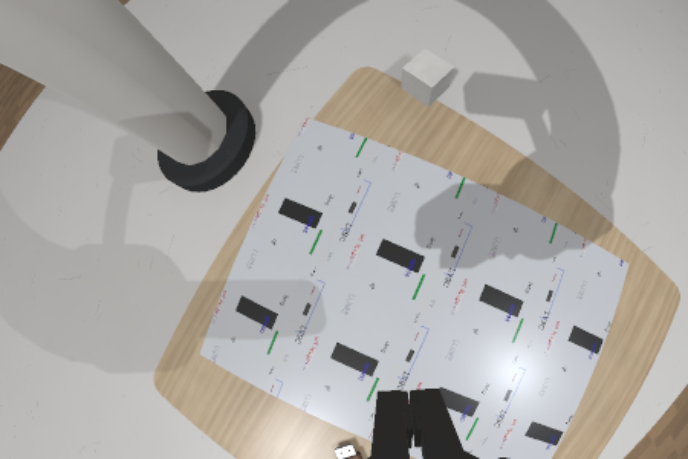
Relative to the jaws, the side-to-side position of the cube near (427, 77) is 2.5cm to the right.
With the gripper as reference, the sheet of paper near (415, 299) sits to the right.
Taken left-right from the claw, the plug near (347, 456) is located 3.4cm to the left.
